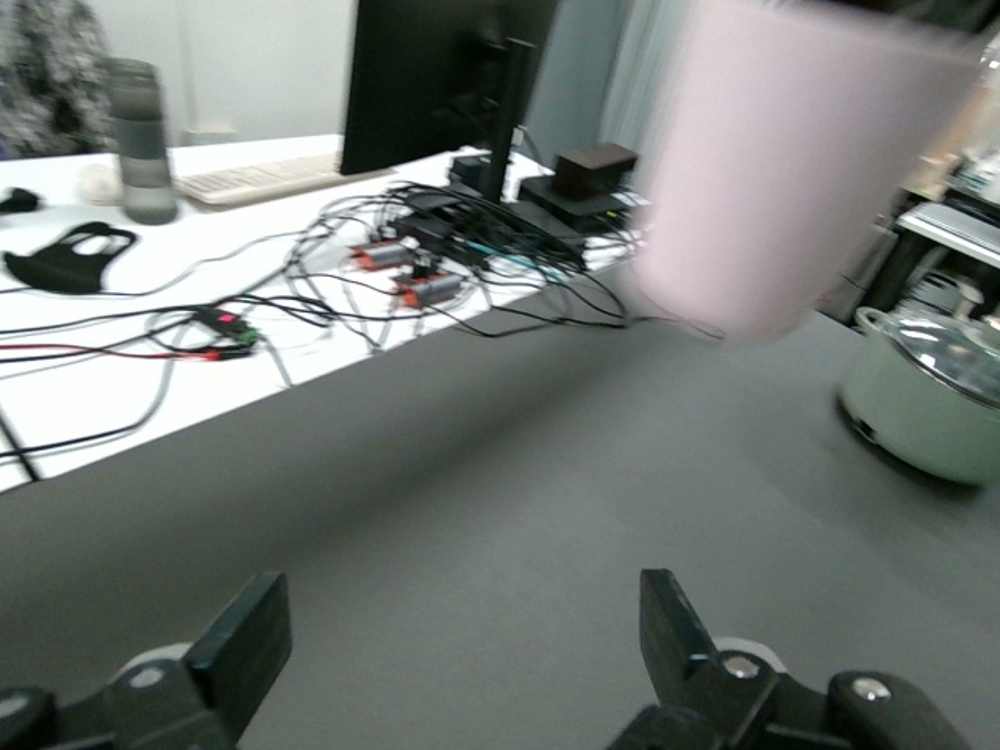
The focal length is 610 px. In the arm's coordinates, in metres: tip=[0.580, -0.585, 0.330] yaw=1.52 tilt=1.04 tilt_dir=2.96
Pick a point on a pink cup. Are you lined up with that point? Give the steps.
Pink cup: at (783, 171)
Where the gripper would land if lowered vertically: below the image
Offset right in the image ~ 0.058 m
Offset up in the image ~ 0.057 m
Image right, in the arm's axes = (cos(yaw), sin(yaw)) = (cos(1.52), sin(1.52)) = (0.051, 0.999)
Image up, in the arm's axes = (-sin(yaw), cos(yaw)) = (-0.999, 0.051)
Move = offset right * image right + offset up * image up = 0.058 * (0.051, 0.999) + 0.057 * (-0.999, 0.051) = (-0.054, 0.061) m
Target = tip + move = (0.580, -0.585) + (-0.054, 0.061) = (0.526, -0.524) m
Distance to move = sqrt((-0.054)**2 + 0.061**2) = 0.081 m
Lined up (within 0.02 m)? 0.081 >= 0.02, so no
